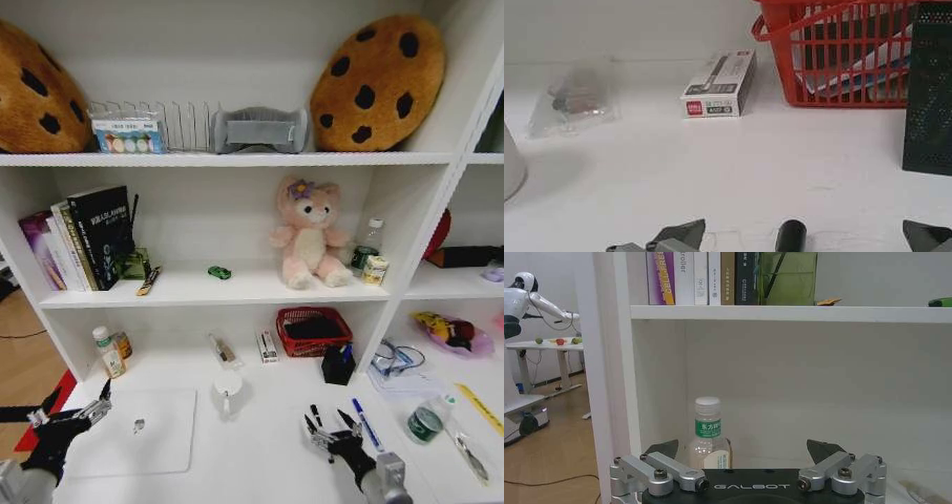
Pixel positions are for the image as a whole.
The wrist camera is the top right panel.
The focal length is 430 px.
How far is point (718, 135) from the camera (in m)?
0.386
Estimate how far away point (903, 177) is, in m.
0.310
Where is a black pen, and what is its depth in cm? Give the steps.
Location: (791, 242)
Edges: (776, 241), (805, 245)
Size in the image = sqrt((805 - 776)**2 + (245 - 241)**2) = 29 px
True size ~ 1.6 cm
Distance from the camera = focal length * true size / size in the image = 430 * 1.6 / 29 = 23.7 cm
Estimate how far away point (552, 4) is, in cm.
58.0
